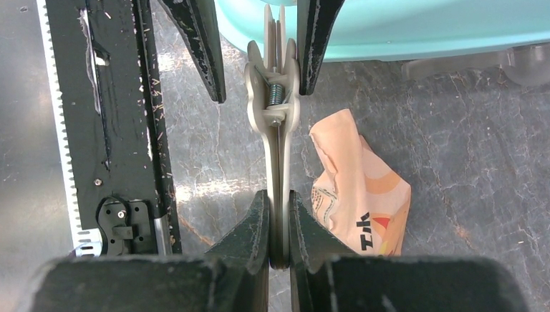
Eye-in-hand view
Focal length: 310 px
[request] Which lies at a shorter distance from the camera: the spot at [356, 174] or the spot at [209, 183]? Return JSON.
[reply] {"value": "spot at [356, 174]"}
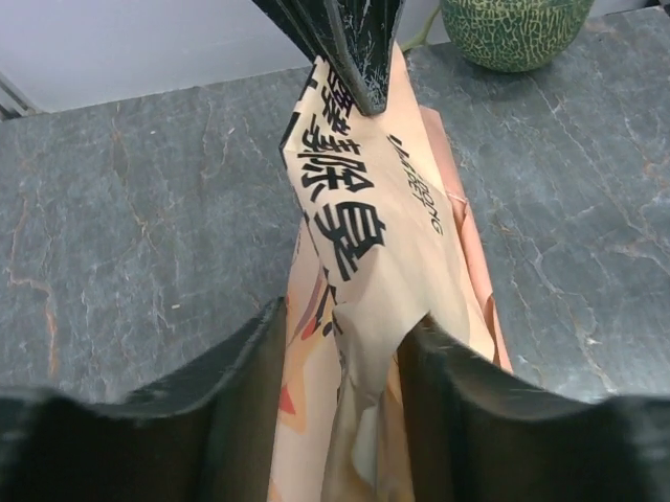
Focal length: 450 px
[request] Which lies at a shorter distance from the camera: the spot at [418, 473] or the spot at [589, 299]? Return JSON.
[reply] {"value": "spot at [418, 473]"}
